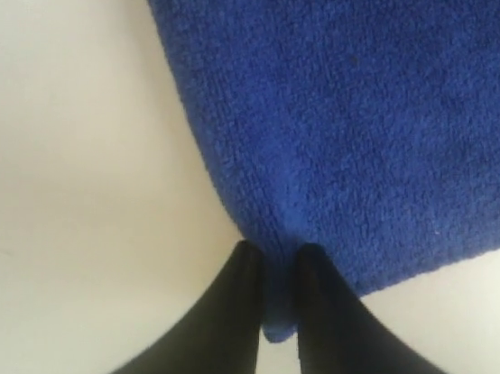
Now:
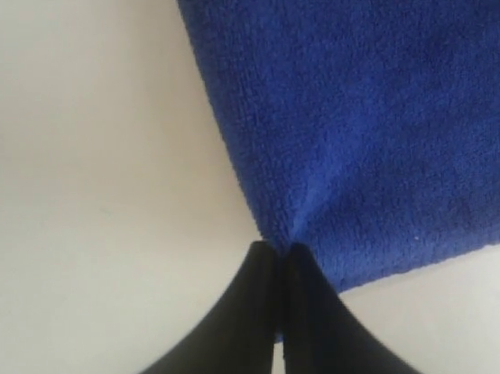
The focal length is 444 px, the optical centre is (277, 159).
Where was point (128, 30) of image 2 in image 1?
[24, 20]
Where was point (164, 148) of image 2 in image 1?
[80, 172]
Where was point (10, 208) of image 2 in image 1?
out of view
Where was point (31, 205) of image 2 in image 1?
out of view
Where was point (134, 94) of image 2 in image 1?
[37, 103]
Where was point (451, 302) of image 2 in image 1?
[448, 346]
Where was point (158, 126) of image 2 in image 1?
[70, 144]
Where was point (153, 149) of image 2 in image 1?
[66, 174]
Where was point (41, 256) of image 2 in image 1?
out of view
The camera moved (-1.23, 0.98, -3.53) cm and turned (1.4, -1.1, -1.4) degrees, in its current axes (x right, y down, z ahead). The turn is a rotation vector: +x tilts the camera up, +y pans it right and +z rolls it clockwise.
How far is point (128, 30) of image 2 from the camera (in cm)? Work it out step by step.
In image 1: (24, 20)
Lens distortion: small
With the camera's turn undone = (24, 20) rotated by (-1.4, 1.1, 1.4) degrees = (40, 27)
Parallax in x = 40 − 128 = -88 px
Pixels from centre = 40 − 277 = -237 px
Depth = (focal length × move right − pixels from centre × move ahead) / parallax = (444 × (-1.23) − (-237) × (-3.53)) / (-88) = (-546.12 − 836.61) / (-88) = -1382.73 / (-88) = 15.7 cm
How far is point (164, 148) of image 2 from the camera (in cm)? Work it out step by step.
In image 1: (80, 172)
Lens distortion: small
With the camera's turn undone = (80, 172) rotated by (-1.4, 1.1, 1.4) degrees = (90, 178)
Parallax in x = 90 − 164 = -74 px
Pixels from centre = 90 − 277 = -187 px
Depth = (focal length × move right − pixels from centre × move ahead) / parallax = (444 × (-1.23) − (-187) × (-3.53)) / (-74) = (-546.12 − 660.11) / (-74) = -1206.23 / (-74) = 16.3 cm
